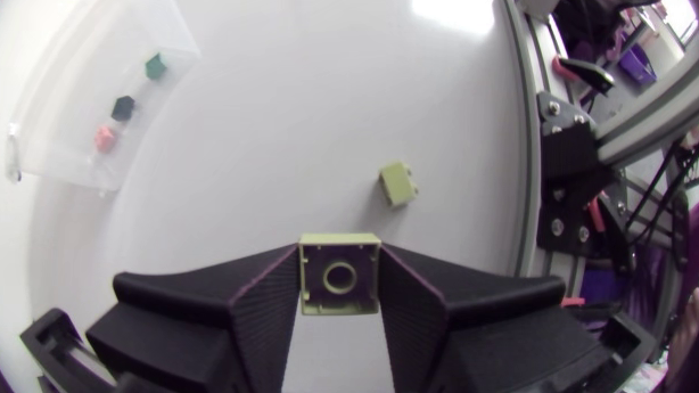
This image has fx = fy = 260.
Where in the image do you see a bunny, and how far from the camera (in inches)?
can't see any bunny
